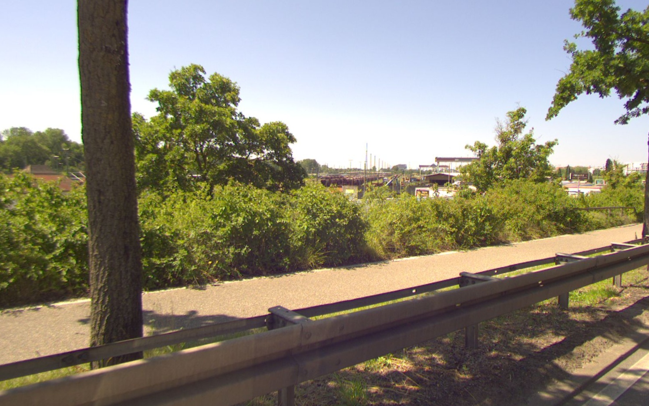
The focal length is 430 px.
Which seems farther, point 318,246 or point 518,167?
point 518,167

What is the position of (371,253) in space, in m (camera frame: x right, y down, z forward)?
(0.89, 0.91, 8.12)

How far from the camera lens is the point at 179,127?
39.7 feet

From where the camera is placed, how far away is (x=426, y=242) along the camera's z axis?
932 centimetres

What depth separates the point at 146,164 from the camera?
1233cm

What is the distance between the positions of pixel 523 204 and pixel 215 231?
1041 centimetres

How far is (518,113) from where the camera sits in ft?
63.0

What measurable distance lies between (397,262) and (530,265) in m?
2.59

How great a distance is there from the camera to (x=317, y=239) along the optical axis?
26.0 feet

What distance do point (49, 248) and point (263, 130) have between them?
8.02 meters

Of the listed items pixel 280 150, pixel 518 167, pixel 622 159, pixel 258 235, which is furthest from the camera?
pixel 622 159

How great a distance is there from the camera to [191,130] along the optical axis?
443 inches

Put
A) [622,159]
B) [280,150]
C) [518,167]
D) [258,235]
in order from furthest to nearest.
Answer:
[622,159], [518,167], [280,150], [258,235]

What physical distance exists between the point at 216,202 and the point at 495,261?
5.42 m

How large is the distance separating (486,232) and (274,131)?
7.30 metres

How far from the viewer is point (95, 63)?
2.37m

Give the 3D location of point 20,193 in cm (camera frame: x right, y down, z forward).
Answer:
(-5381, -169, 7813)

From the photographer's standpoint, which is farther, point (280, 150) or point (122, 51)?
point (280, 150)

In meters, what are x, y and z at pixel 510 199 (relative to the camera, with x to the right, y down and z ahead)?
(5.59, -0.10, 12.78)

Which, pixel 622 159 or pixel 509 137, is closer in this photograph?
pixel 509 137

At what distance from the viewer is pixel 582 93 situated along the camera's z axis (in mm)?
10341

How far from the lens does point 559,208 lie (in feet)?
46.9

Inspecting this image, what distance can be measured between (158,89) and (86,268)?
769cm
